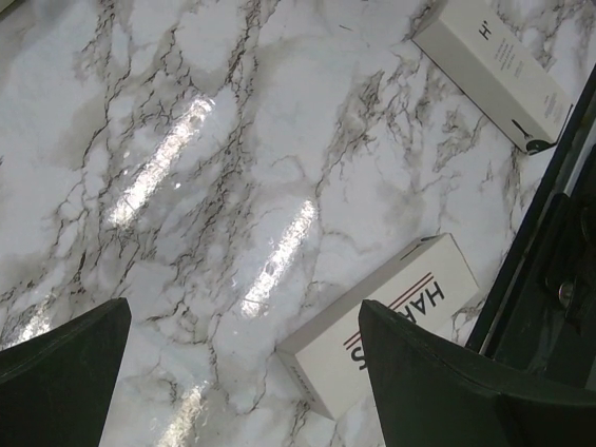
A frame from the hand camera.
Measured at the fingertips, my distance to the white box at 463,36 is 14 in.
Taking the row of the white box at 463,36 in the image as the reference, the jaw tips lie below it.
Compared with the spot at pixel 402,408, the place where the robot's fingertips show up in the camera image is higher.
